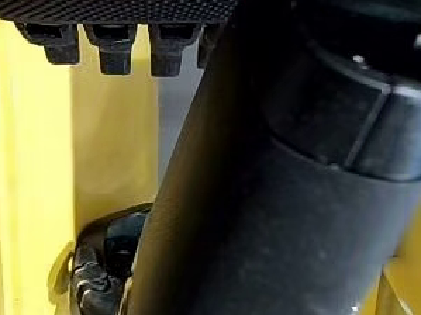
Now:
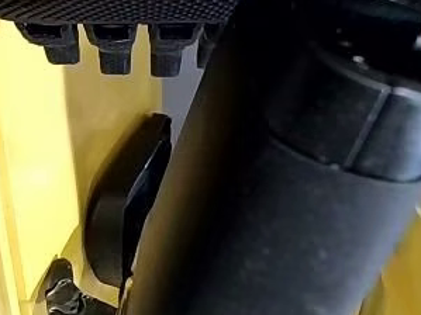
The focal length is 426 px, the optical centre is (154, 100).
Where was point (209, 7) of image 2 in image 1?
on the gripper
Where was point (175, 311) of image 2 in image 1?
on the gripper
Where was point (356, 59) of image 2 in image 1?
on the gripper
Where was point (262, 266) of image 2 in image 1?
on the gripper
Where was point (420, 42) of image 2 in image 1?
on the gripper
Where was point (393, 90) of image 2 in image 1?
on the gripper
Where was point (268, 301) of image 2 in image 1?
on the gripper
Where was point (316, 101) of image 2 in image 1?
on the gripper
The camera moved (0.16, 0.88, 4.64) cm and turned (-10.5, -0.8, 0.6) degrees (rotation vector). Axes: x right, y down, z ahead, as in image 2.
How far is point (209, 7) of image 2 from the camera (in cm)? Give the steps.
Match in image 1: it moves with the camera, so can't triangulate
Depth: about 8.6 cm
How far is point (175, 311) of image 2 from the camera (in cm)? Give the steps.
Match in image 1: it moves with the camera, so can't triangulate
Depth: about 7.5 cm
